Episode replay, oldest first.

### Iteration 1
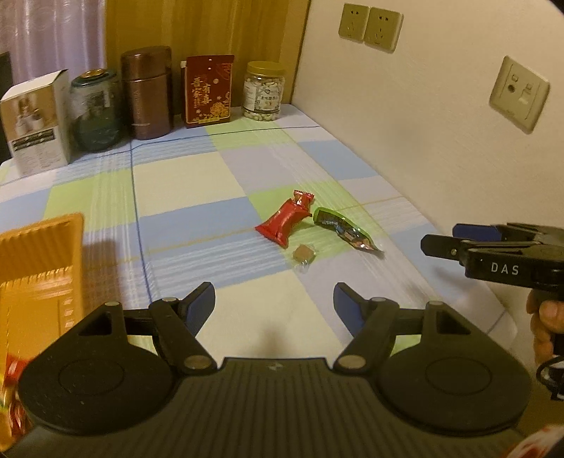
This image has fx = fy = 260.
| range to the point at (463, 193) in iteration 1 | 36.1cm. |

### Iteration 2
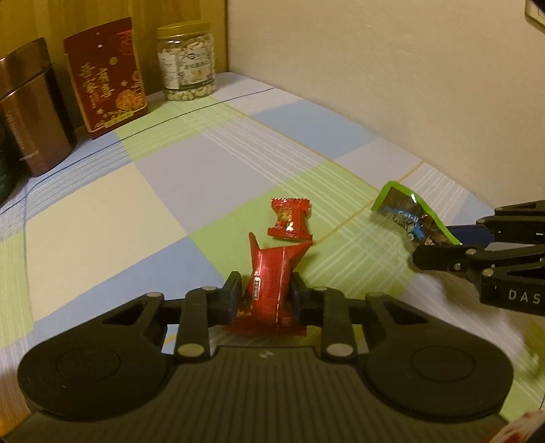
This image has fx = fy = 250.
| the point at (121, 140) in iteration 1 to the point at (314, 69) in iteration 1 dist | 51.0cm. |
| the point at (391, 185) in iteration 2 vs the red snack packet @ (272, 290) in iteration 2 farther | The point at (391, 185) in iteration 2. |
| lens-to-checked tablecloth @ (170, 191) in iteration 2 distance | 24.0cm. |
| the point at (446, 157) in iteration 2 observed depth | 26.8cm. |
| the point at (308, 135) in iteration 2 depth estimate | 31.6cm. |
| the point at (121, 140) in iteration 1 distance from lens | 49.4cm. |
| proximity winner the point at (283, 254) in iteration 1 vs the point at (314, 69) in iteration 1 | The point at (283, 254) in iteration 1. |
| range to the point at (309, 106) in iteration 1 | 67.4cm. |
